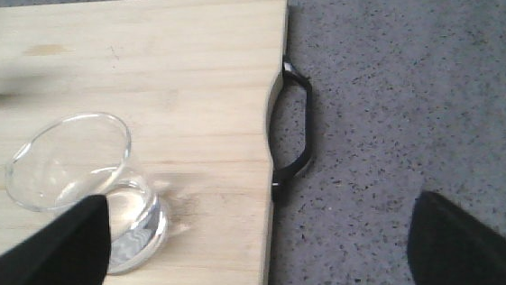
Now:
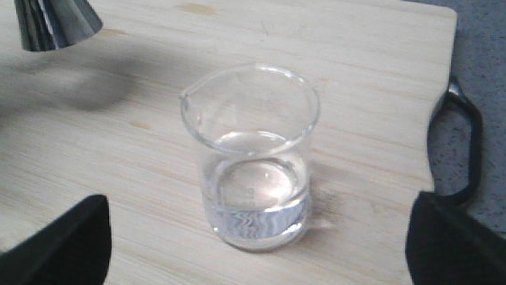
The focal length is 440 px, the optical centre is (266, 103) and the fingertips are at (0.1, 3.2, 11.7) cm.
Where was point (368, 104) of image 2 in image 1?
[215, 103]
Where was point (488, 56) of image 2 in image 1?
[320, 25]
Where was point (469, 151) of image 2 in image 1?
[305, 119]
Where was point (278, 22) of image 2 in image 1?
[126, 44]
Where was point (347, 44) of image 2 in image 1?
[193, 49]
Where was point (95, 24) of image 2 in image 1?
out of view
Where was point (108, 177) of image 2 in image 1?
out of view
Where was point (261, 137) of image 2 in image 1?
[95, 175]
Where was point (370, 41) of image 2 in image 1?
[212, 41]
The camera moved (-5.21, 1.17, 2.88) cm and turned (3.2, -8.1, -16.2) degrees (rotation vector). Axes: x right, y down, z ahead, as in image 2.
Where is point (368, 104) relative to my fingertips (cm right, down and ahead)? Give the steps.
In image 1: (215, 103)
Lens distortion: small
With the camera's turn undone = (215, 103) rotated by (-3.2, 8.1, 16.2) degrees = (275, 122)
Parallax in x = 275 - 368 = -93 px
Pixels from centre = 275 - 266 = 9 px
Depth = (focal length * move right - pixels from centre * move ahead) / parallax = (440 * (-5.21) - 9 * 2.88) / (-93) = (-2292.4 - 25.92) / (-93) = -2318.32 / (-93) = 24.9 cm
Right of the camera = (x - centre x) * depth / focal length = (368 - 266) * 24.9 / 440 = 5.8 cm
Down from the camera = (y - centre y) * depth / focal length = (104 - 103) * 24.9 / 440 = 0.1 cm
Offset = (right, down, depth) - fingertips = (5.8, 0.1, 24.9) - (0.1, 3.2, 11.7) = (5.7, -3.1, 13.2) cm
If I closed now, would that point be between the fingertips? no
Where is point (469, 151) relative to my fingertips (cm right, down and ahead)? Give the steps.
In image 1: (305, 119)
Lens distortion: small
With the camera's turn undone = (305, 119) rotated by (-3.2, 8.1, 16.2) degrees = (359, 163)
Parallax in x = 359 - 469 = -110 px
Pixels from centre = 359 - 266 = 93 px
Depth = (focal length * move right - pixels from centre * move ahead) / parallax = (440 * (-5.21) - 93 * 2.88) / (-110) = (-2292.4 - 267.84) / (-110) = -2560.24 / (-110) = 23.3 cm
Right of the camera ~ 10.6 cm
Down from the camera ~ 2.5 cm
Offset = (right, down, depth) - fingertips = (10.6, 2.5, 23.3) - (0.1, 3.2, 11.7) = (10.5, -0.7, 11.6) cm
If I closed now, would that point be between the fingertips? no
